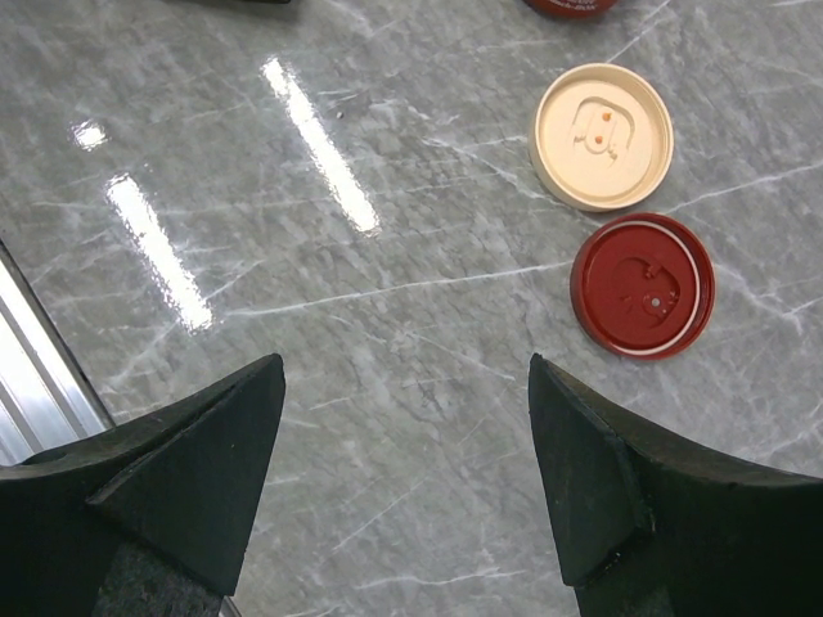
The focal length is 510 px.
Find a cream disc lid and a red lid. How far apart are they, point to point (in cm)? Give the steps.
Cream disc lid: pixel (601, 135), depth ≈ 41.3 cm
Red lid: pixel (641, 275), depth ≈ 41.2 cm
Offset across the image ≈ 12.0 cm
Depth offset = 41.3 - 41.2 = 0.1 cm
Straight-line distance = √(offset across the image² + depth offset²) = √(12.0² + 0.1²) = 12.0 cm
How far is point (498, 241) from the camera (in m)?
0.403
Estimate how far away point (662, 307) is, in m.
0.413
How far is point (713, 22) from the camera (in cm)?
43.8
